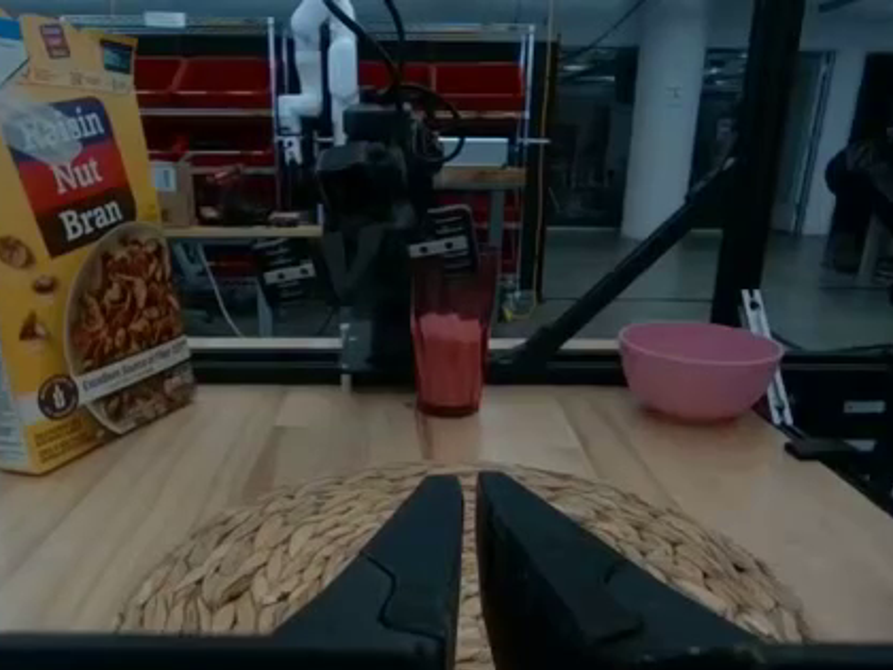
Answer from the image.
Relative to the photo, should the bowl near (x=700, y=364) be pushed down or up so it arrives at the cereal box near (x=11, y=86)?
up

In the picture, would the bowl near (x=700, y=364) be moved right or left to get to the cereal box near (x=11, y=86)?
left

Is the bowl near (x=700, y=364) narrower than 8 cm or not?
nope

